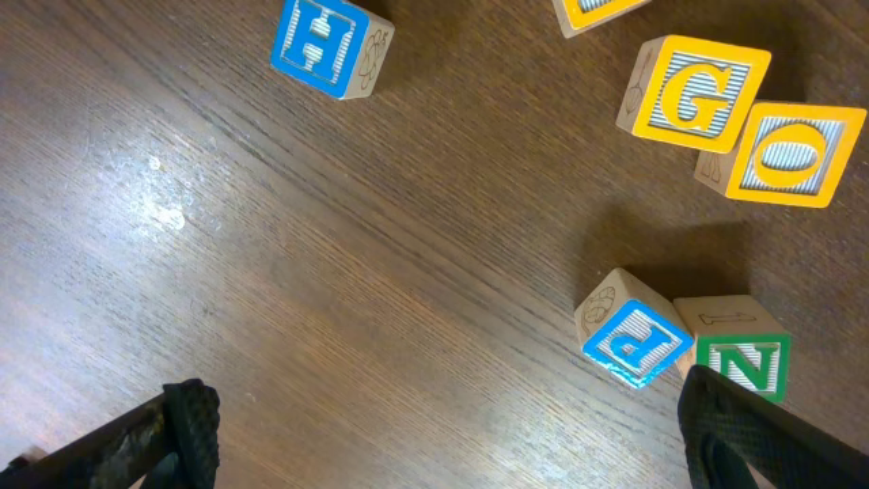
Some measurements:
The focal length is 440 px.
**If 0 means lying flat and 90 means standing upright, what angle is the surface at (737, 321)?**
About 84°.

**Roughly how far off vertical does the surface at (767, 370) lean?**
About 84°.

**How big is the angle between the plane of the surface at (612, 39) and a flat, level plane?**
About 0°.

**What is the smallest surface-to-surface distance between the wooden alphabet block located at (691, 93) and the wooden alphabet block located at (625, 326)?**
About 55 mm.

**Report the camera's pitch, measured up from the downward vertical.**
About 23°.

